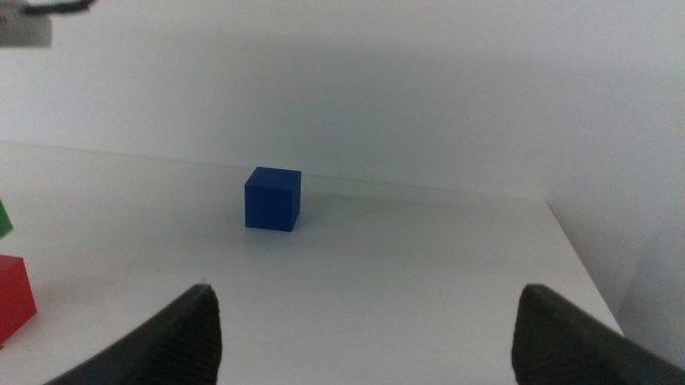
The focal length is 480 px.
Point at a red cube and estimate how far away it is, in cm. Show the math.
Pixel: (17, 305)
Endpoints: (18, 257), (18, 328)
Span in pixels = 328 - 257 = 71 px
Actual span ≈ 5.5 cm
Distance from the camera = focal length × actual span / span in pixels = 480 × 5.5 / 71 = 37.2 cm
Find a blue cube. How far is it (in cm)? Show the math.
Pixel: (272, 185)
Endpoints: (268, 229), (274, 169)
Span in pixels = √((274 - 268)² + (229 - 169)²) = 60 px
Actual span ≈ 6.7 cm
Distance from the camera = focal length × actual span / span in pixels = 480 × 6.7 / 60 = 53.6 cm
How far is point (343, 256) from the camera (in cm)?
48.4
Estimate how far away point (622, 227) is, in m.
0.65
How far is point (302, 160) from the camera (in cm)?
66.1
